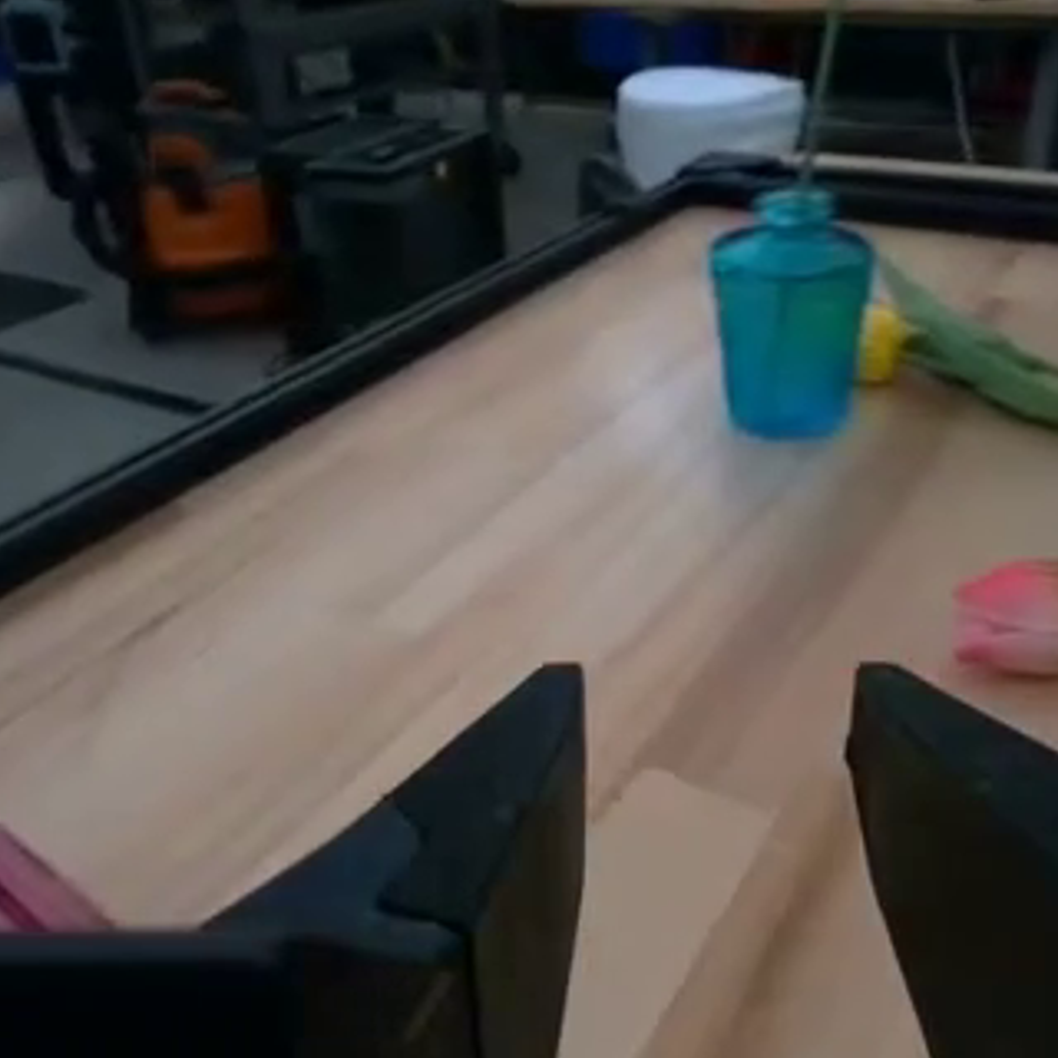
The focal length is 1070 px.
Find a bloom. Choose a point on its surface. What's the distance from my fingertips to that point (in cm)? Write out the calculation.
Where the fingertips would meet: at (727, 719), depth ≈ 11.0 cm
Bloom: at (1029, 606), depth ≈ 32.4 cm
Ahead = object depth - fingertip depth = 32.4 - 11.0 = 21.4 cm
Right of the fingertips ≈ 11.2 cm
Down from the fingertips ≈ 0.4 cm
Distance = √(ahead² + right² + down²) = √(21.4² + 11.2² + 0.4²) = 24.2 cm
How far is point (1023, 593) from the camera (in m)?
0.328
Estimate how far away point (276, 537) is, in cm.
42.1
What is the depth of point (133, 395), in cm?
260.5
